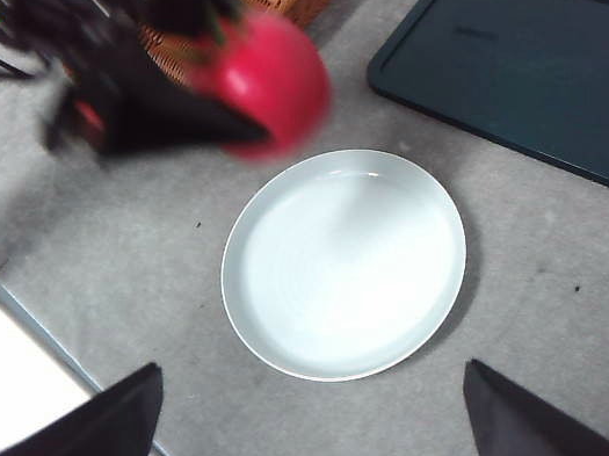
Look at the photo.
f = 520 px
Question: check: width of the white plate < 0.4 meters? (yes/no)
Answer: Yes.

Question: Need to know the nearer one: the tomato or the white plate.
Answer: The tomato.

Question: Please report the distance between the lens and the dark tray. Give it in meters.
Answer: About 0.412 meters.

